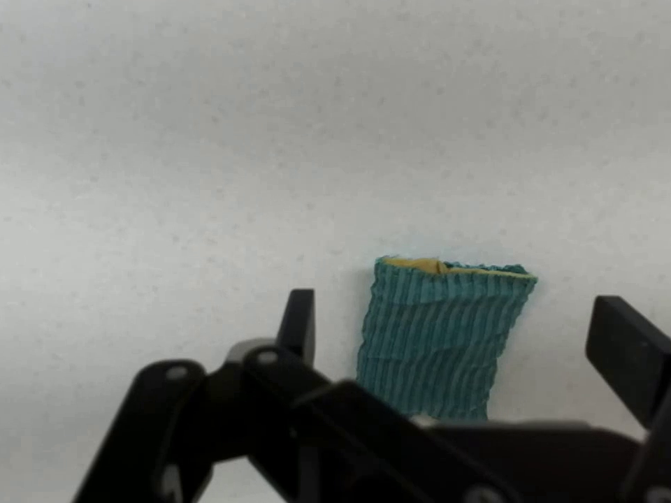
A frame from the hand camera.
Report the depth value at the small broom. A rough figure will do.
I can't spot any small broom.
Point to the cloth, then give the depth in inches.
(437, 335), 11 inches
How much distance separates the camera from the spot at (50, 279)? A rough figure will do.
12 inches
